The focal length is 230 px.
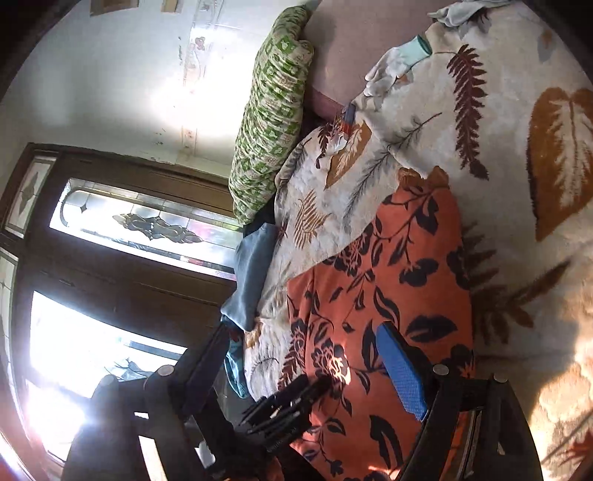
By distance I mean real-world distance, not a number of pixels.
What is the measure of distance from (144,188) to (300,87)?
1.14 m

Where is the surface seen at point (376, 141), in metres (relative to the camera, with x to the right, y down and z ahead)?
(0.123, -0.193, 0.318)

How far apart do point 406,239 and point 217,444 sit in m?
0.24

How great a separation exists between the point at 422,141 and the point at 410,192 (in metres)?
0.13

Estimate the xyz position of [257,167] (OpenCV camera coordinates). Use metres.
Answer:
(-0.125, -0.272, 0.619)

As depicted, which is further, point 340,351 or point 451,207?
point 340,351

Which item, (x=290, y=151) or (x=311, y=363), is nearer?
(x=311, y=363)

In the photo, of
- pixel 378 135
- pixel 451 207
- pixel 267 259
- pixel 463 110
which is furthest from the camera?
pixel 267 259

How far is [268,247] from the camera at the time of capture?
2.206 feet

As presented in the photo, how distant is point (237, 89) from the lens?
75.2 centimetres

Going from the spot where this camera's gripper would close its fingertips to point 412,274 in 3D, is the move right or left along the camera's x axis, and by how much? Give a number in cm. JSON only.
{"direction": "right", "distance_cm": 7.9}

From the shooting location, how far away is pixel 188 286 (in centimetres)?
110.5

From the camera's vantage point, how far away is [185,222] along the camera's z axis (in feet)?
3.82

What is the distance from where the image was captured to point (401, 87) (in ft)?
0.89

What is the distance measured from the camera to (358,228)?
319 millimetres

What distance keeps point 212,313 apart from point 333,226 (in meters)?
0.98

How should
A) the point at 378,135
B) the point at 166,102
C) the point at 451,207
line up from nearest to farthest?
1. the point at 451,207
2. the point at 378,135
3. the point at 166,102

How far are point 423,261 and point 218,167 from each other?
1404 millimetres

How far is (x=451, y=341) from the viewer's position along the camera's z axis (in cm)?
11.0

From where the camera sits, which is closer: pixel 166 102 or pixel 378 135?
pixel 378 135

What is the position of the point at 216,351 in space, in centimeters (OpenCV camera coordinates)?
(-3.6, 3.9, 8.8)

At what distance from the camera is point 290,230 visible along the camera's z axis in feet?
1.91

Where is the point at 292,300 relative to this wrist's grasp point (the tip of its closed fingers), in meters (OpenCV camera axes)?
(-0.012, 0.017, 0.169)

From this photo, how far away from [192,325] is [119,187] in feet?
3.11

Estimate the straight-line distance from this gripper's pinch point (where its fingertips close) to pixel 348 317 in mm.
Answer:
89

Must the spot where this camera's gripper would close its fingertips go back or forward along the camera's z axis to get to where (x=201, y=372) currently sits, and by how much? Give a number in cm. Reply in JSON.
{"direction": "back", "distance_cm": 5.5}

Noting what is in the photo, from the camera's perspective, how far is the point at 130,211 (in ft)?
3.36
